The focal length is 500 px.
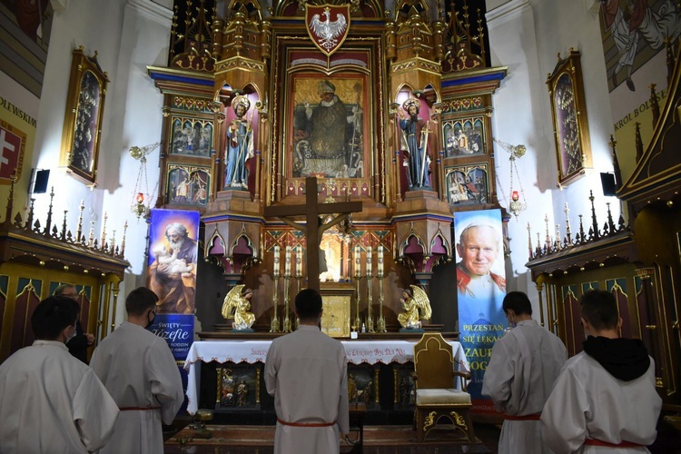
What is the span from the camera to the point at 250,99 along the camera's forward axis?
400 inches

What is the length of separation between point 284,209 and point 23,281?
3.70 m

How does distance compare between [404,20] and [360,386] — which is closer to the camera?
[360,386]

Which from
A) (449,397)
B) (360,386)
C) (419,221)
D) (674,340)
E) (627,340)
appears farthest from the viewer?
(419,221)

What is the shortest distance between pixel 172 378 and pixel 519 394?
2.58 meters

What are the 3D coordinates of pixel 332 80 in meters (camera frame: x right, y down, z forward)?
(-0.17, -3.16, 10.76)

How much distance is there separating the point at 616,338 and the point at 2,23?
7.89 meters

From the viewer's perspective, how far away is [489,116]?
1012cm

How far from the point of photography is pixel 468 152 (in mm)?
10156

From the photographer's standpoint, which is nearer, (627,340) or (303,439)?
(627,340)

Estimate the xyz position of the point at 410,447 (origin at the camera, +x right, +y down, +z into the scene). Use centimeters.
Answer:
(87, 272, 618)

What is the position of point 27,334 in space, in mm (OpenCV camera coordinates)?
(-4033, 1387, 6438)

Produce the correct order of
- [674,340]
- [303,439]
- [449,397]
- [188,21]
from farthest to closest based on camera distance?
1. [188,21]
2. [449,397]
3. [674,340]
4. [303,439]

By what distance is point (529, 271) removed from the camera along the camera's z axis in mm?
9414

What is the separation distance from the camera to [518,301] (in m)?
3.89

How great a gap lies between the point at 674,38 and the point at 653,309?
3.22 m

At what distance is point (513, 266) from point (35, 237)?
7.88 m

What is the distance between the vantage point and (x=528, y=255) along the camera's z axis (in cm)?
953

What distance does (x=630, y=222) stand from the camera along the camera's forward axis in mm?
5430

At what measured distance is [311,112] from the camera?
34.6 feet

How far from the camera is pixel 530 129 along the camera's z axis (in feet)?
32.8

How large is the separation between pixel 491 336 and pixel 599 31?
17.4 feet

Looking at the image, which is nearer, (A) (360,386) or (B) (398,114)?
(A) (360,386)
